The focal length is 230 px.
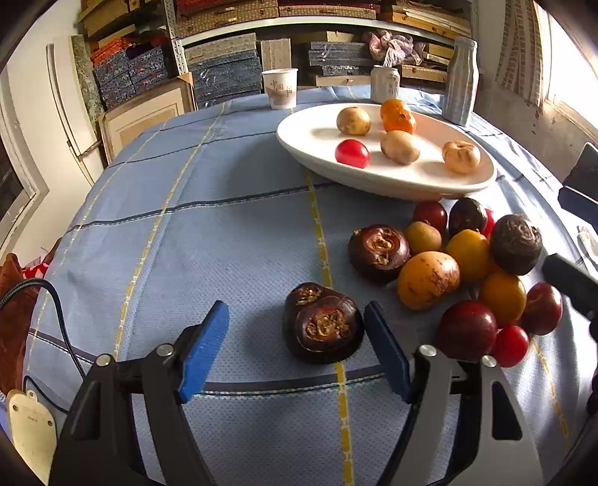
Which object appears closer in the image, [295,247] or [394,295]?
[394,295]

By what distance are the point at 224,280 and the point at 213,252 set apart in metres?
0.030

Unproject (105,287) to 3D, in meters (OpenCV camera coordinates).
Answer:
(-0.174, 0.038, 0.155)

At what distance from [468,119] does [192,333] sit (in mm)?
588

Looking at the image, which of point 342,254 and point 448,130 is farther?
point 448,130

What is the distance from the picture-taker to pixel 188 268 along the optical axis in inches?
6.50

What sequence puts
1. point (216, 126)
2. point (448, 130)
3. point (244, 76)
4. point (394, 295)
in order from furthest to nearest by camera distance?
point (244, 76), point (216, 126), point (448, 130), point (394, 295)

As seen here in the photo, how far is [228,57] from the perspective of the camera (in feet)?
2.921

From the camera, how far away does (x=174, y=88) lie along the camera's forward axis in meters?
0.875

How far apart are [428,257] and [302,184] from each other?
14.3 centimetres

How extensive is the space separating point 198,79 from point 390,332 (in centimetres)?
141.7

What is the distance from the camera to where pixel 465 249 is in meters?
0.117

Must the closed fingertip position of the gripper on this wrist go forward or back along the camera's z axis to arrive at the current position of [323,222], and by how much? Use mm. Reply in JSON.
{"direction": "forward", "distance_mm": 54}

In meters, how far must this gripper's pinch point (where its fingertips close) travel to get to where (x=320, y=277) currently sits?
0.030

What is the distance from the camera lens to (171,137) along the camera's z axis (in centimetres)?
38.2

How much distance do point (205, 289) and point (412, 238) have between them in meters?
0.148

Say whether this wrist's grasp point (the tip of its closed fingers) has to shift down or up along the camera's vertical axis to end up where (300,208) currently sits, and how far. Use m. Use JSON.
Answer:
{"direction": "up", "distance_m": 0.067}

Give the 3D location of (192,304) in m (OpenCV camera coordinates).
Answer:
(-0.071, 0.040, 0.145)

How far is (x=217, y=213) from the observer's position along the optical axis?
0.204 metres

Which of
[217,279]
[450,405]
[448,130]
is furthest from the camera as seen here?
[448,130]

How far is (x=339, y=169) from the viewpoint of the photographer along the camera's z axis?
0.158m

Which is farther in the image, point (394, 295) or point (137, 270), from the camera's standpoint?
point (137, 270)

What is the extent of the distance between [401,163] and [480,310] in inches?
6.89

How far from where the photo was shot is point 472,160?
17.4cm

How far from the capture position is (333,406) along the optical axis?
0.098 m

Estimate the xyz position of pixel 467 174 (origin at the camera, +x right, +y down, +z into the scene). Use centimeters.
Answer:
(18.7, -7.8, 18.9)

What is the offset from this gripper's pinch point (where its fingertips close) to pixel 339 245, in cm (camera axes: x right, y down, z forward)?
(3.3, -3.6, 3.7)
